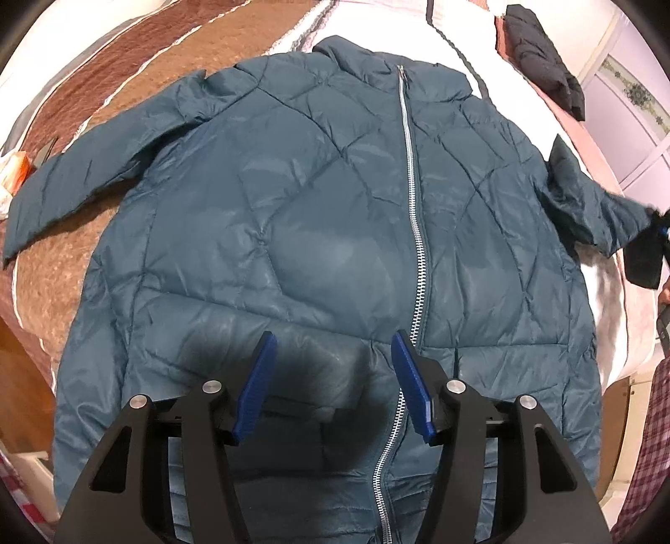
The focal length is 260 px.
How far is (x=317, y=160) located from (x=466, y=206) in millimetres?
136

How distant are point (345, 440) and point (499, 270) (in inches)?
7.02

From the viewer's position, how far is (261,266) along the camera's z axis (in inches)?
6.16

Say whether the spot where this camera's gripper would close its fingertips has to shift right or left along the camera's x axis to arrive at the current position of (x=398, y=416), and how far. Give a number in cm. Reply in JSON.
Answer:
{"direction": "right", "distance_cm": 4.6}

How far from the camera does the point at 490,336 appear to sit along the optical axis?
171 millimetres

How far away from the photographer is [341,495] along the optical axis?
0.13 metres

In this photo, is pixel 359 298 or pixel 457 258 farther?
pixel 457 258

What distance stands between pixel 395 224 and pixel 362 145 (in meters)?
0.08

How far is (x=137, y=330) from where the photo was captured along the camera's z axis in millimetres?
131

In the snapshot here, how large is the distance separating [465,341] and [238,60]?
47.2cm

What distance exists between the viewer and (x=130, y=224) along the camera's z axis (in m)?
0.16

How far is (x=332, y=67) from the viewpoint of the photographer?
0.25 m

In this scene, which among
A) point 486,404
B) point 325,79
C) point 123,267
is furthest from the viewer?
point 325,79

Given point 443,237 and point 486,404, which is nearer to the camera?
point 486,404

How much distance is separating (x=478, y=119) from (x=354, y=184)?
0.787 ft

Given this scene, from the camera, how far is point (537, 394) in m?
0.16

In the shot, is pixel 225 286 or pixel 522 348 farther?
pixel 522 348

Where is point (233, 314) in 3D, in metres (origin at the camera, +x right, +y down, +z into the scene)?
(-0.060, 0.024, 0.147)

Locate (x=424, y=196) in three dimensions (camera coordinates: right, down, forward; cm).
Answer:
(7.8, -6.7, 20.5)

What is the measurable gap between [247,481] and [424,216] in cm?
23.5

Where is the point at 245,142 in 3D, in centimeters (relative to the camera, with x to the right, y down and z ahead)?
(-7.3, -11.0, 18.6)

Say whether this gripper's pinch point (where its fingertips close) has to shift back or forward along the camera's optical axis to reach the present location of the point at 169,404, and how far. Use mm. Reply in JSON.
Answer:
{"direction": "back", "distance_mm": 64}

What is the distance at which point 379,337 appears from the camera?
0.522 feet

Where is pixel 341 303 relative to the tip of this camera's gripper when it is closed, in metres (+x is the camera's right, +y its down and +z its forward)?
(0.006, -0.017, 0.028)

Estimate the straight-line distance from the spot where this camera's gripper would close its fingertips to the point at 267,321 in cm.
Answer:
4.3

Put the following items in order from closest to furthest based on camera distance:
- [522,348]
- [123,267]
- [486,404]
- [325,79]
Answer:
[486,404] → [123,267] → [522,348] → [325,79]

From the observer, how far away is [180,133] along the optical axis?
0.596 ft
